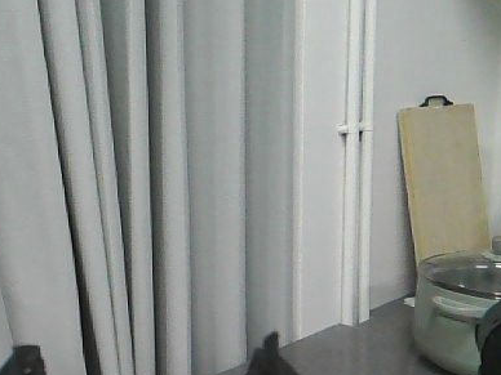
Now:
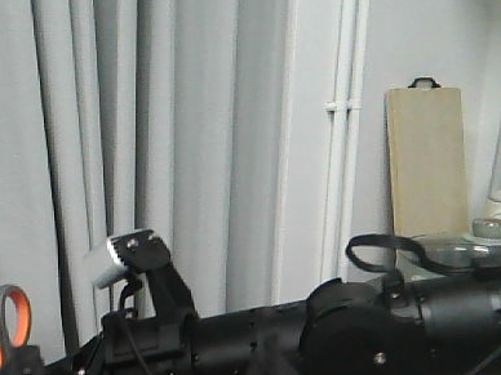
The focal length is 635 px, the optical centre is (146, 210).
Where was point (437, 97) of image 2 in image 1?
[449, 114]
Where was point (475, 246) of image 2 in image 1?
[496, 264]
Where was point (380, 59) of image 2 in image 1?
[390, 80]
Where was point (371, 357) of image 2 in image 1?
moved
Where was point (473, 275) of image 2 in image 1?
moved
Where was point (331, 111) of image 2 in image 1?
[343, 134]
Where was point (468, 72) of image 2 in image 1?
[479, 88]
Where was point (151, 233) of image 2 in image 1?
moved
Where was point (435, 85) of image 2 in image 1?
[448, 102]
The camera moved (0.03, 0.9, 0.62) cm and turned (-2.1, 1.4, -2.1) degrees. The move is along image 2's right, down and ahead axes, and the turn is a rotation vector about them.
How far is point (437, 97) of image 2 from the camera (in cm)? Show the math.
In image 1: (449, 114)
Lens distortion: small
Corrected for the turn = (449, 114) rotated by (2.1, -1.4, 2.1) degrees = (436, 102)
Disparity in y = 102 - 97 = 5 px, too small to triangulate
Depth ≈ 126.0 cm
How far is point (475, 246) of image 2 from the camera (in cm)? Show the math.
In image 1: (496, 264)
Lens distortion: small
Corrected for the turn = (496, 264) rotated by (2.1, -1.4, 2.1) degrees = (473, 252)
Disparity in y = 252 - 246 = 6 px, too small to triangulate
Depth ≈ 96.2 cm
